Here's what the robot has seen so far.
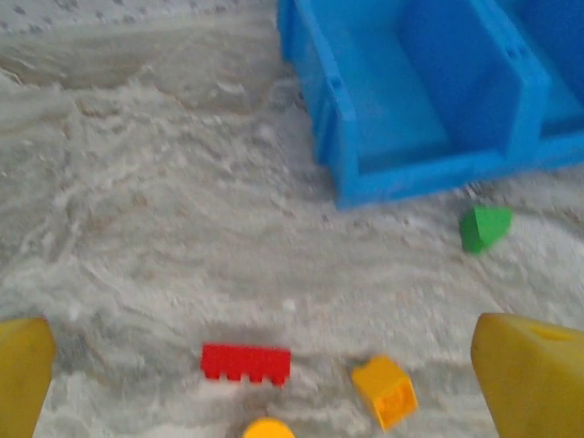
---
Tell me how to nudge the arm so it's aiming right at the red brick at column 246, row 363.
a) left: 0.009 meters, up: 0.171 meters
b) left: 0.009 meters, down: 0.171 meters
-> b
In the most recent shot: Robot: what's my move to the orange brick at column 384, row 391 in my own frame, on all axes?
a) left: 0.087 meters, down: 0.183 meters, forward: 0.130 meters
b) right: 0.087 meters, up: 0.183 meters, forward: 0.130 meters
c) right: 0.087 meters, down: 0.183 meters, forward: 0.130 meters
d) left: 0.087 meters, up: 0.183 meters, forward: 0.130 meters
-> c
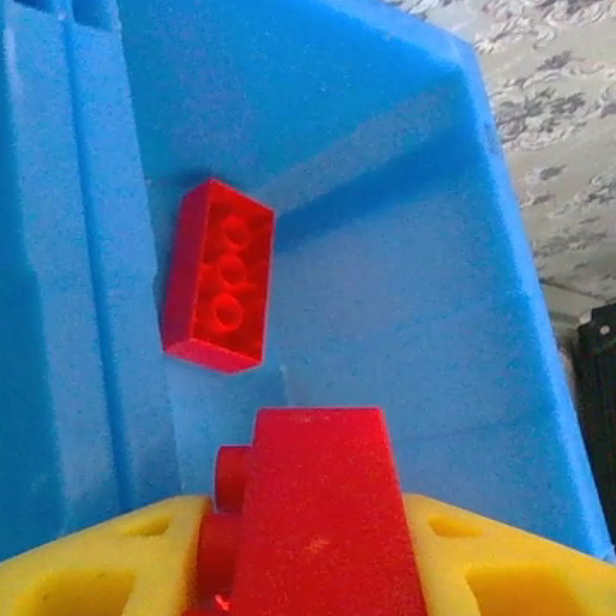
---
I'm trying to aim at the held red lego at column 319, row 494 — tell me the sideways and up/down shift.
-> Right: 0.003 meters, up: 0.015 meters.
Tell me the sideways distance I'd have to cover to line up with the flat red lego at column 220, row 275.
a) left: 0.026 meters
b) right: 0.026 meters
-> a
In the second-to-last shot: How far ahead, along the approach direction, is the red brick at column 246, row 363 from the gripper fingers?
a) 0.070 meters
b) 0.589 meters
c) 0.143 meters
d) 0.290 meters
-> c
